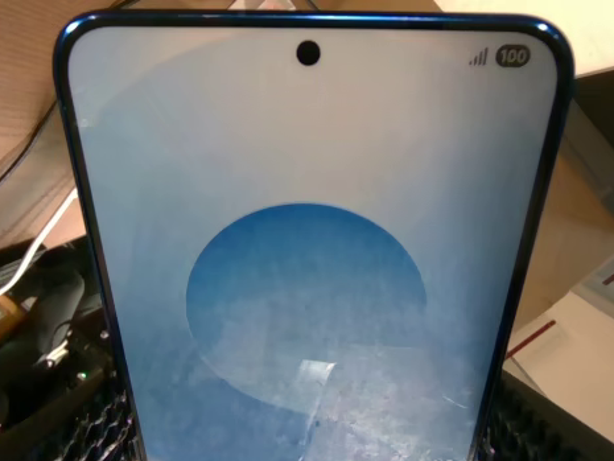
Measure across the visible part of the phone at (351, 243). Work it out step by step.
Real size ≈ 7.8 cm
Edge pixels: (93, 243), (531, 243)
Size in the image = 531 - 93 = 438 px
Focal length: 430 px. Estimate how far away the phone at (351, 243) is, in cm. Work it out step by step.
Distance = focal length * real size / size in the image = 430 * 7.8 / 438 = 7.7 cm
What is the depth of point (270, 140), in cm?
6.9
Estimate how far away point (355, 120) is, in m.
0.068
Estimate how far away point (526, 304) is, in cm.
91.1
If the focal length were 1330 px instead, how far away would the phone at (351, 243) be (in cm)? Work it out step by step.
Distance = focal length * real size / size in the image = 1330 * 7.8 / 438 = 23.7 cm
